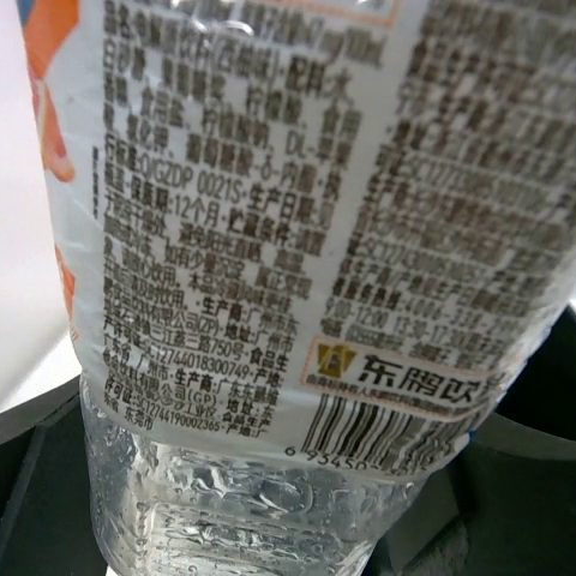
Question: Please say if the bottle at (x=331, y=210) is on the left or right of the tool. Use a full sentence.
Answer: Relative to the gripper, the bottle at (x=331, y=210) is on the right.

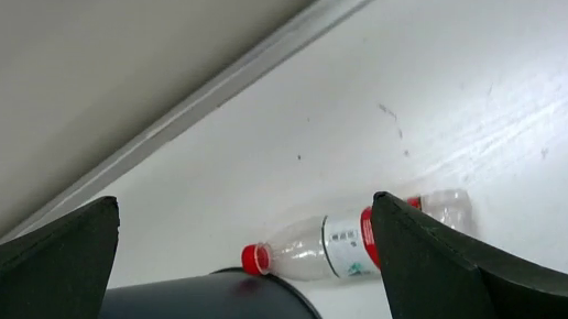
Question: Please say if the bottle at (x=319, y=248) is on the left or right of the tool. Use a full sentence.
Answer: Relative to the gripper, the bottle at (x=319, y=248) is on the right.

